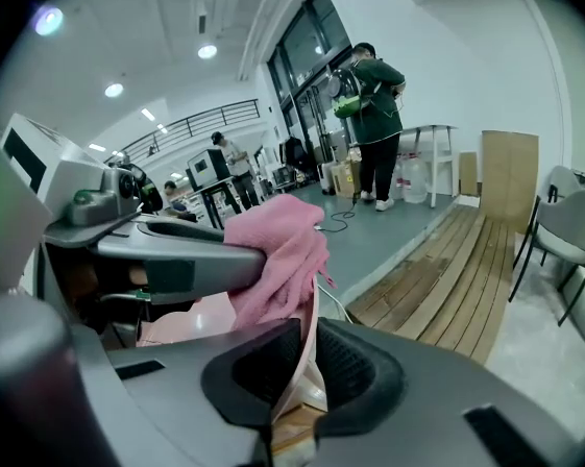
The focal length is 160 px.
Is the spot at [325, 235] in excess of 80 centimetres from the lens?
yes
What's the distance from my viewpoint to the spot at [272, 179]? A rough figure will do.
547 centimetres
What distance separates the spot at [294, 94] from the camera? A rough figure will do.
356 centimetres
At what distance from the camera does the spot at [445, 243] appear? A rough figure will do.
86 centimetres
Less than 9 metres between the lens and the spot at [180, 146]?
yes
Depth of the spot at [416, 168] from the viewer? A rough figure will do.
127 centimetres
